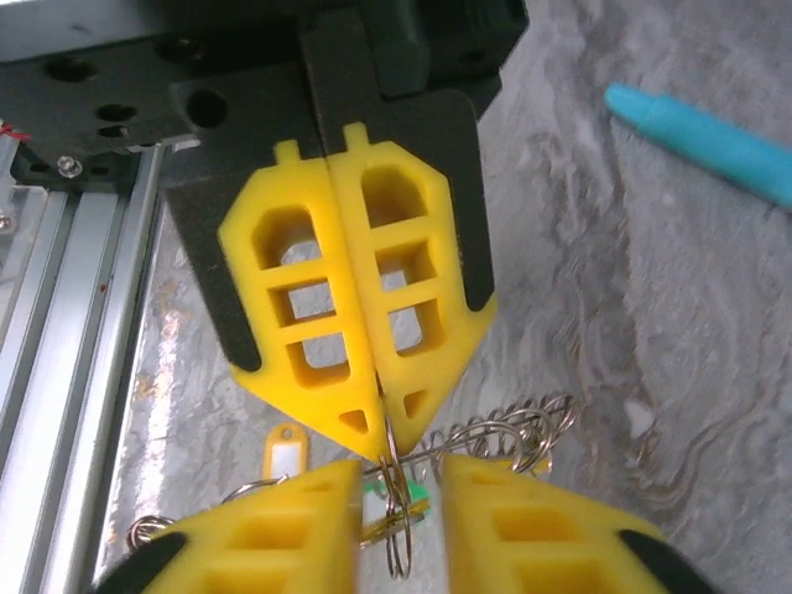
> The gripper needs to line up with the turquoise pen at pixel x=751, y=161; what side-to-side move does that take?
26.5 centimetres right
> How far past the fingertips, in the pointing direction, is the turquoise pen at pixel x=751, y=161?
29.7 centimetres
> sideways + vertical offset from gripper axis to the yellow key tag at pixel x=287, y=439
5.9 centimetres left, then 10.6 centimetres down
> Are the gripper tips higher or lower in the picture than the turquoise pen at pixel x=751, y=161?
lower
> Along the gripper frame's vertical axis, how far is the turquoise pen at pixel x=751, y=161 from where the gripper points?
1.1 centimetres up
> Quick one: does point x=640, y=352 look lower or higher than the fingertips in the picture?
higher
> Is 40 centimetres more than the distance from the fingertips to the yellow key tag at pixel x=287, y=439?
yes
